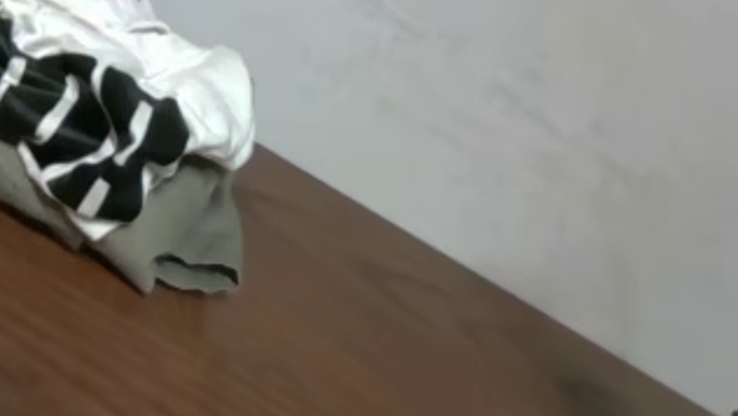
Between the spot at x=629, y=141 and the spot at x=244, y=211, the one more in the foreground is the spot at x=244, y=211.
Between the spot at x=159, y=349 and the spot at x=711, y=155, the one more in the foreground is the spot at x=159, y=349.
Between the spot at x=627, y=141 and the spot at x=395, y=297, the one more in the foreground is the spot at x=395, y=297.
From the look of it, the spot at x=662, y=73 is sixty-two centimetres from the camera.
Between the spot at x=629, y=141 and the spot at x=244, y=211, the distance is thirty-three centimetres.
The straight-line distance between the spot at x=159, y=349 and the spot at x=662, y=73 is forty-five centimetres.
The 3D distance between the spot at x=395, y=297 and the spot at x=711, y=155 comes to thirty centimetres.
